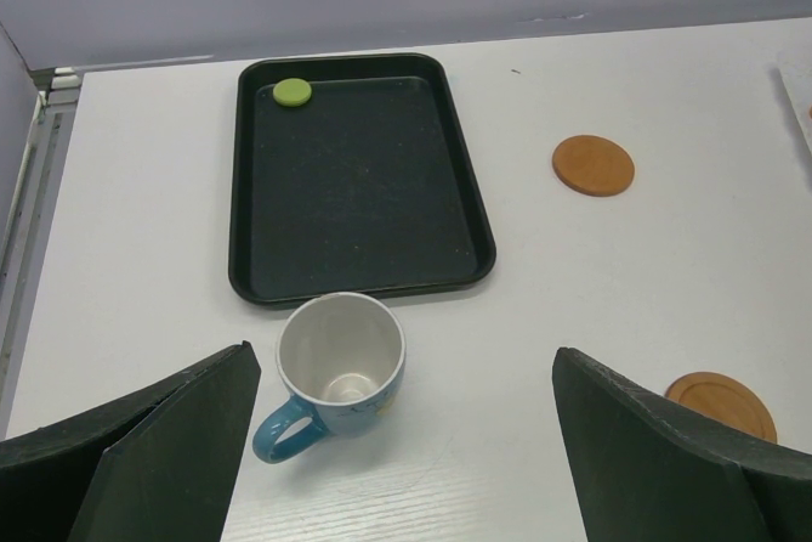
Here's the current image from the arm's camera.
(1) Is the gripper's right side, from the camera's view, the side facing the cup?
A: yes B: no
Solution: B
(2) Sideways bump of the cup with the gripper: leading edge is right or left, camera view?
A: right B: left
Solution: B
